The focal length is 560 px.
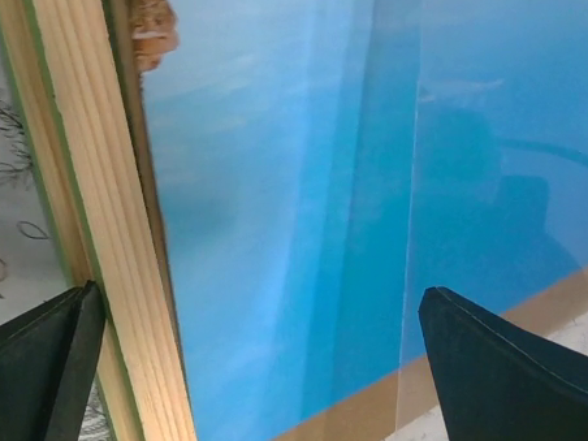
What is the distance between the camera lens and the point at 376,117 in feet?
0.670

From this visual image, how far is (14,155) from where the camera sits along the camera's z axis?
0.137m

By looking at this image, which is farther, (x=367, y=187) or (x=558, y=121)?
(x=558, y=121)

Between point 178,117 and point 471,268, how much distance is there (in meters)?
0.163

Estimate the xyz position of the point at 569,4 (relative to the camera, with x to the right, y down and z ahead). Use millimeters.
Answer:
(125, -98, 259)

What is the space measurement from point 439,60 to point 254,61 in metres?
0.085

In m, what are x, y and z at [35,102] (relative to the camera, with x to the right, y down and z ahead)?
(-0.063, -0.029, 0.134)

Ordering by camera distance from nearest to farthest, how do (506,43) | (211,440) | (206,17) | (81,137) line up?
(81,137), (206,17), (211,440), (506,43)

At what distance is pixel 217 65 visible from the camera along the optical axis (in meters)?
0.161

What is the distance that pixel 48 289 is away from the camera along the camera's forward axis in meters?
0.150

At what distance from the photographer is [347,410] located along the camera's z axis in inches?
9.12

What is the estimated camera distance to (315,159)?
191 millimetres

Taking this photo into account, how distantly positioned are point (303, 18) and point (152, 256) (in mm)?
88

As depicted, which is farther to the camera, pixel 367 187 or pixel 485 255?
pixel 485 255

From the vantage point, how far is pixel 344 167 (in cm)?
20.0

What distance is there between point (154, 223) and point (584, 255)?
0.265 metres

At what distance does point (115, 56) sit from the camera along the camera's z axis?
0.141 meters

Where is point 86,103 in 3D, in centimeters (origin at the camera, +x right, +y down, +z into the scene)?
(-5.0, -2.8, 13.2)

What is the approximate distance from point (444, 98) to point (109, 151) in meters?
0.139

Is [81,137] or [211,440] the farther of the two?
[211,440]

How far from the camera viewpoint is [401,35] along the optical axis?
7.97 inches

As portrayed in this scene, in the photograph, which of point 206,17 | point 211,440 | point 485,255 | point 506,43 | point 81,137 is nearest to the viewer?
point 81,137

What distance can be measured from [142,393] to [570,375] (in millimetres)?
115
